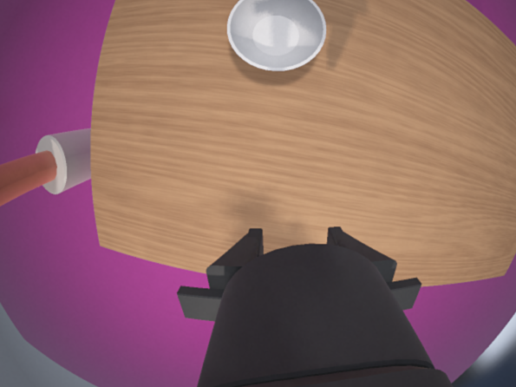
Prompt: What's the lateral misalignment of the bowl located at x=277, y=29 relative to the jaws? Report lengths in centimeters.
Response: 1.1 centimeters left

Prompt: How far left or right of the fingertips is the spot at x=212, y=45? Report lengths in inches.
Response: 3.3 inches left

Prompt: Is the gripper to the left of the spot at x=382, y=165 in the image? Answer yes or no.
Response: yes

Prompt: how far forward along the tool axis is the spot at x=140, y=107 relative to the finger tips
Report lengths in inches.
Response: 4.7 inches

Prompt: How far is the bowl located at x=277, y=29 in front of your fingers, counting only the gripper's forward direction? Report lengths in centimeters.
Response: 12.1 centimeters

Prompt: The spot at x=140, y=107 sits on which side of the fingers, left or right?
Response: left

